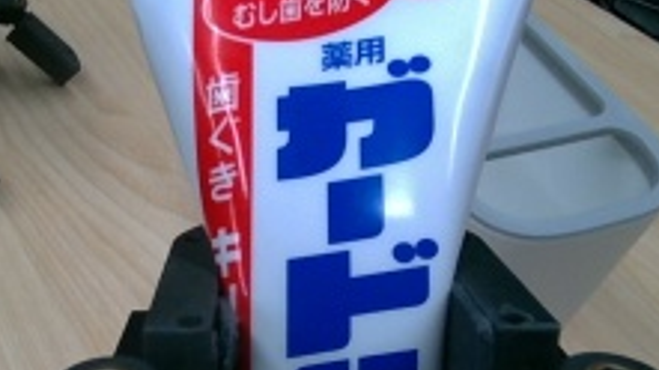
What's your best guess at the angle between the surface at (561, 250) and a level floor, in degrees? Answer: 86°
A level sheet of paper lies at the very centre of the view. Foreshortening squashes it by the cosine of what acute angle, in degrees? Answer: 44°
